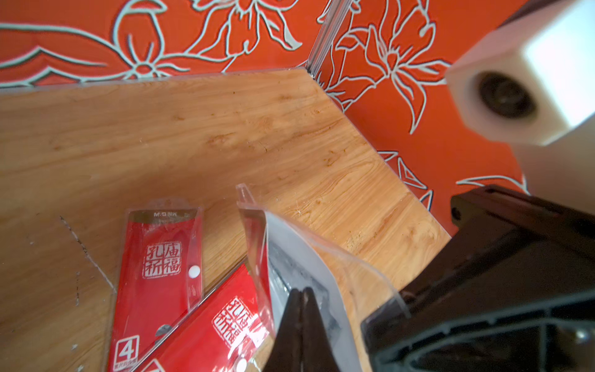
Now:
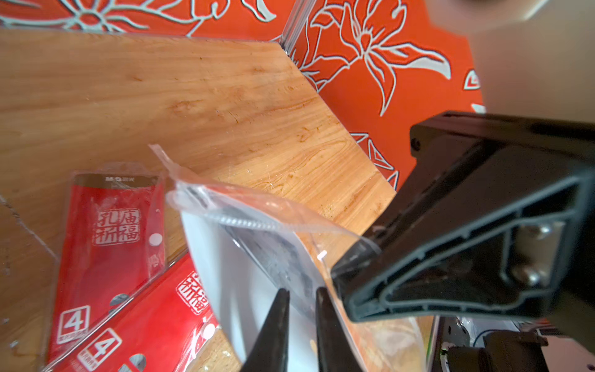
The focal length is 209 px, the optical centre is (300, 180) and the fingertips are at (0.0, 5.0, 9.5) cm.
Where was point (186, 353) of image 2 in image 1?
out of view
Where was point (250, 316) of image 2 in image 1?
out of view
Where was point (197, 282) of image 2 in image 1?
[230, 315]
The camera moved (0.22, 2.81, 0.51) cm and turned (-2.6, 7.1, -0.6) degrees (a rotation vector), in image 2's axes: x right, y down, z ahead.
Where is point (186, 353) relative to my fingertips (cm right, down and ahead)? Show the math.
In image 1: out of view, so can't triangulate
Depth by eye ≈ 19.7 cm
Right of the camera ≈ -10.8 cm
Down from the camera ≈ 15.4 cm
Offset = (right, down, depth) - fingertips = (-10.8, 15.4, 19.7) - (0.0, 5.0, 9.5) = (-10.8, 10.4, 10.2) cm
Between the fingers? no
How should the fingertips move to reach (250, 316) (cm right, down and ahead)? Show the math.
In image 1: out of view, so can't triangulate
Depth by eye ≈ 10.6 cm
Right of the camera ≈ -2.6 cm
Down from the camera ≈ 6.5 cm
Offset = (right, down, depth) - fingertips = (-2.6, 6.5, 10.6) - (0.0, 5.0, 9.5) = (-2.6, 1.5, 1.1) cm
Between the fingers? maybe
